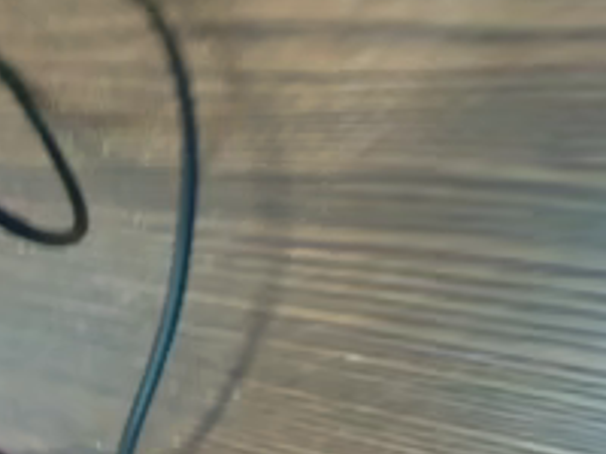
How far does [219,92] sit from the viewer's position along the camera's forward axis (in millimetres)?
216

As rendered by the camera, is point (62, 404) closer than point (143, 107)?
No

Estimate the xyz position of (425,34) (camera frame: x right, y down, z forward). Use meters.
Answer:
(0.023, -0.036, 0.179)

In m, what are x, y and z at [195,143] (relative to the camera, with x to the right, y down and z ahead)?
(-0.025, -0.019, 0.227)

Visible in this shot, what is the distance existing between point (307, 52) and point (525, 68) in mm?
47

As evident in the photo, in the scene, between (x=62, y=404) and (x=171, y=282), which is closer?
(x=171, y=282)

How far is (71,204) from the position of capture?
0.26 metres

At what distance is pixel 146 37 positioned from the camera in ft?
0.73

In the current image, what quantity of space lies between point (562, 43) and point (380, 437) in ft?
0.34

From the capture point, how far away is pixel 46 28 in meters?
0.24

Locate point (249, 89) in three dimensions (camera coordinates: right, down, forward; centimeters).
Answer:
(-1.1, -3.0, 21.0)

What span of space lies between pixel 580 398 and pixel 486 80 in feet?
0.21

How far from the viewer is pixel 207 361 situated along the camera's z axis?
255 millimetres

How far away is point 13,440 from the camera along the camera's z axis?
0.33 meters

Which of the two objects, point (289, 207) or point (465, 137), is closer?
point (465, 137)

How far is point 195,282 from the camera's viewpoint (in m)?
0.25

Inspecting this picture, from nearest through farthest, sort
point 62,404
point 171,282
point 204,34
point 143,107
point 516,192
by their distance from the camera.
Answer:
point 516,192
point 204,34
point 143,107
point 171,282
point 62,404

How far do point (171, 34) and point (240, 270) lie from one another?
0.06m

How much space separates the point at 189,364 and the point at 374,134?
0.10m

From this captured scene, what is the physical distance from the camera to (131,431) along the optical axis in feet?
0.94

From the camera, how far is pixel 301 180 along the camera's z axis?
0.696ft

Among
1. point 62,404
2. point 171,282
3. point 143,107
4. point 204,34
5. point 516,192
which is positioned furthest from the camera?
point 62,404
